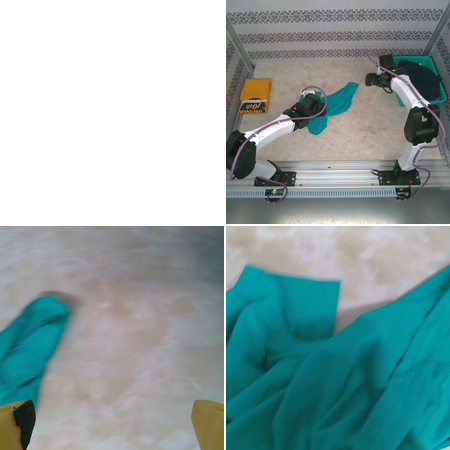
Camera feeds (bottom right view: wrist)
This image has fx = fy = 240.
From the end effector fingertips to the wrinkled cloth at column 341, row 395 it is 0.08 m.
